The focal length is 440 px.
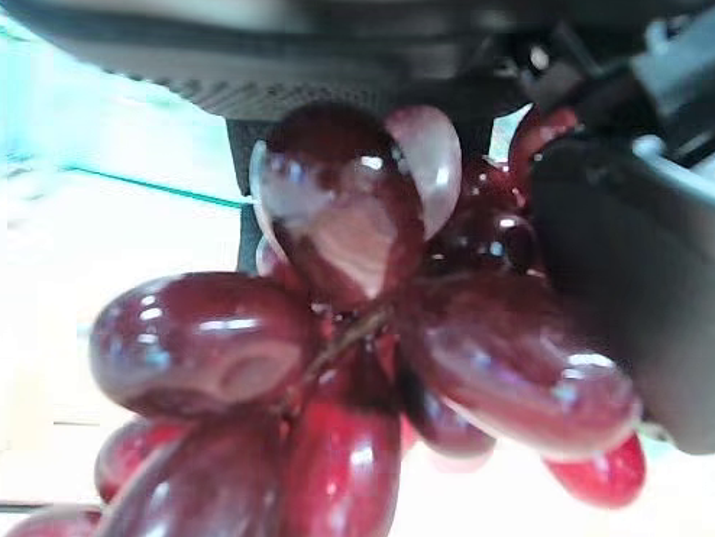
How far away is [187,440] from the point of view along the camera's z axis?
0.07 meters

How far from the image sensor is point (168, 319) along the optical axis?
0.242 ft

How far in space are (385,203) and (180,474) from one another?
5.4 cm

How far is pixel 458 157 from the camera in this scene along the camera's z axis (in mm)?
85

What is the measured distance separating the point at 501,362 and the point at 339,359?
0.03 m

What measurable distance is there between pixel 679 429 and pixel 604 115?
0.176ft

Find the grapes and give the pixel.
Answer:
[345,371]

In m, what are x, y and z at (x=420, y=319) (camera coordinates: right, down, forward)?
(0.011, 0.009, 0.079)

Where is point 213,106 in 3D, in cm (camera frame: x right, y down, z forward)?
(-2.6, -2.9, 7.7)

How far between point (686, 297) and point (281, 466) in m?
0.07

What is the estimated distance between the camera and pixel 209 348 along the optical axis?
0.07m

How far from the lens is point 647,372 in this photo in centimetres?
7.4

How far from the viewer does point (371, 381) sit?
8.4 centimetres

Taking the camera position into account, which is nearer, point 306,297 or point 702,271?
point 702,271

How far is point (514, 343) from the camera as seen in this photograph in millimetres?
73

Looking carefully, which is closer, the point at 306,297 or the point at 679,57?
the point at 679,57

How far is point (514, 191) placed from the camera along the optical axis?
0.10 metres
